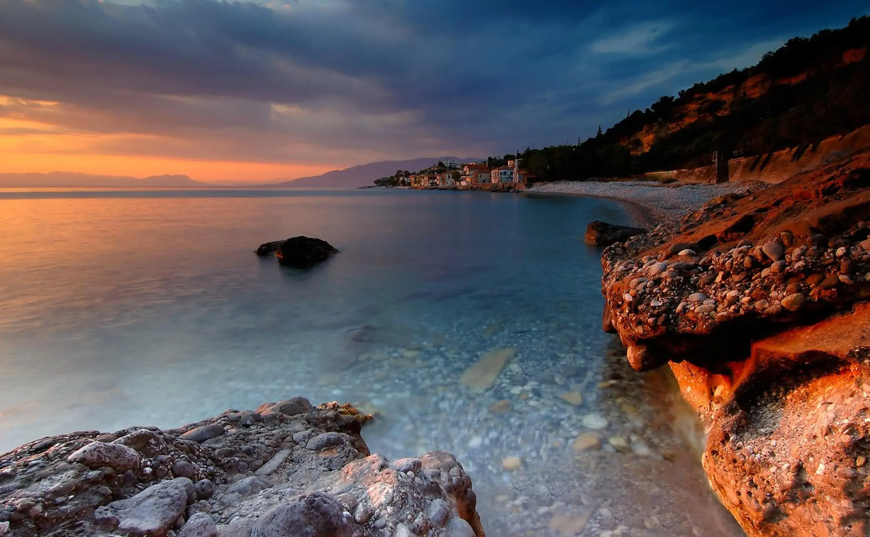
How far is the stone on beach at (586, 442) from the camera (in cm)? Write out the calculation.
Edge pixels: (573, 444), (600, 438)
True size ≈ 26.3 cm
Size in the image = √((600 − 573)² + (444 − 438)²) = 28 px
Focal length ≈ 400 px
Depth = focal length × true size / size in the image = 400 × 26.3 / 28 = 375.7 cm
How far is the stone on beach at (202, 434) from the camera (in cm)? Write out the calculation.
Edge pixels: (184, 439), (221, 425)
True size ≈ 27.1 cm
Size in the image = √((221 − 184)² + (439 − 425)²) = 40 px
Depth = focal length × true size / size in the image = 400 × 27.1 / 40 = 271.0 cm
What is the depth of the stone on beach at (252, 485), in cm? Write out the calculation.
Edge pixels: (228, 492), (267, 479)
True size ≈ 21.9 cm
Size in the image = √((267 − 228)² + (492 − 479)²) = 41 px
Depth = focal length × true size / size in the image = 400 × 21.9 / 41 = 213.7 cm
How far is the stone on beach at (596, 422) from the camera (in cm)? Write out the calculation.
Edge pixels: (582, 422), (608, 422)
True size ≈ 26.9 cm
Size in the image = 608 − 582 = 26 px
Depth = focal length × true size / size in the image = 400 × 26.9 / 26 = 413.8 cm
